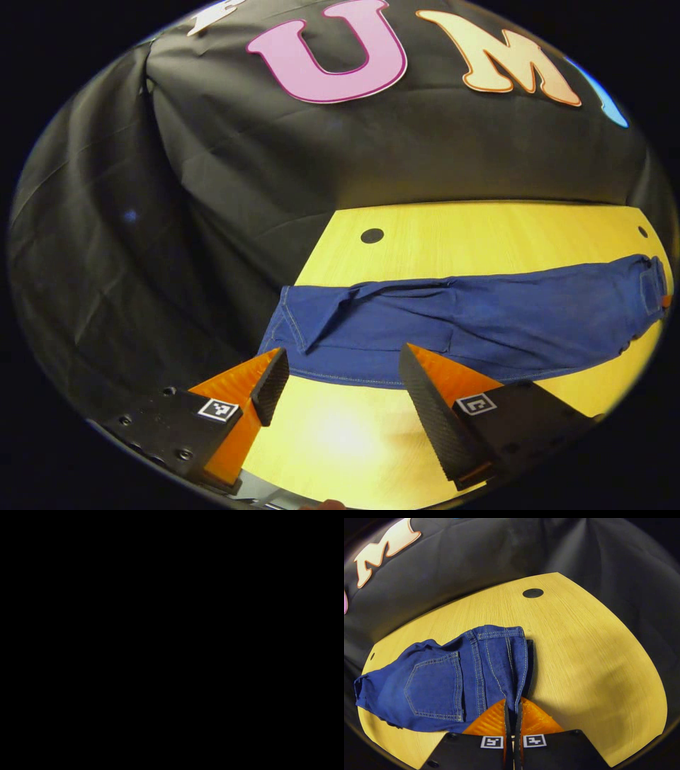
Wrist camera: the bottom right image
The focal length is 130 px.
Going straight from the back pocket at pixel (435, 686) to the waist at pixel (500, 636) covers 5.7 in.
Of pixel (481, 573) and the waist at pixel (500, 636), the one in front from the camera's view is the waist at pixel (500, 636).
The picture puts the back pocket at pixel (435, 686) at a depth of 7.0 in.
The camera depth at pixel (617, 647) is 6.4 in.
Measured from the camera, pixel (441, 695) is 6.5 in away.
